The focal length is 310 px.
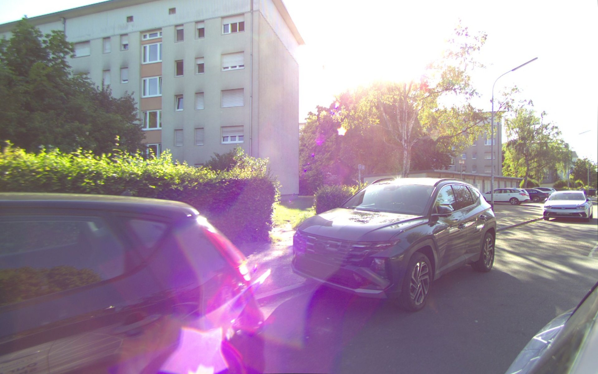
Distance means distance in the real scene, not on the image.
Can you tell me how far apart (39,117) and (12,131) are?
2.44 feet

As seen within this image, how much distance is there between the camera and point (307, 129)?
44.3 meters

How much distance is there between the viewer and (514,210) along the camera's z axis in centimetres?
1942

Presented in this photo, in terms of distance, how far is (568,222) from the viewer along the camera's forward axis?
42.8 feet

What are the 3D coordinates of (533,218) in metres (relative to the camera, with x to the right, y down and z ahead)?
(11.13, 1.58, 14.45)

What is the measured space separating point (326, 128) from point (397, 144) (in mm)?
18424

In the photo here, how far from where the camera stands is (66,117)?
10192mm

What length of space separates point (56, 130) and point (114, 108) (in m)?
2.63

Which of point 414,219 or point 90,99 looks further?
point 90,99

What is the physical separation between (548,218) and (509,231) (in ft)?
22.2

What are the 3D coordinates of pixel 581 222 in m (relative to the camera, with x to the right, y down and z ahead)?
(12.13, 1.59, 13.10)

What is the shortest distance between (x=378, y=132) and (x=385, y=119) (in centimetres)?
374

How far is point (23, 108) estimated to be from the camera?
1008 centimetres

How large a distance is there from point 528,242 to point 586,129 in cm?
4667

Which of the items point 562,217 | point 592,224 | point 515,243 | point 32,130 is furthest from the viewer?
point 562,217

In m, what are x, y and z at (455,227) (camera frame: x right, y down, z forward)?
(2.40, 0.63, 4.62)

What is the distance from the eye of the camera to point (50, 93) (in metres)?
10.3

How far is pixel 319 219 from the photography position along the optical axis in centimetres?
434

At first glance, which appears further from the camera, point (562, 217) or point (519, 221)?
point (562, 217)

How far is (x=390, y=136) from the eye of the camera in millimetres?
31941

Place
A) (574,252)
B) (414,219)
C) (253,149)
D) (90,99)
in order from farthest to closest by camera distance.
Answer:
(253,149) → (90,99) → (574,252) → (414,219)

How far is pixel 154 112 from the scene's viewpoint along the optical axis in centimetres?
2660

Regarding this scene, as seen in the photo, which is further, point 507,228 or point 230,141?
point 230,141
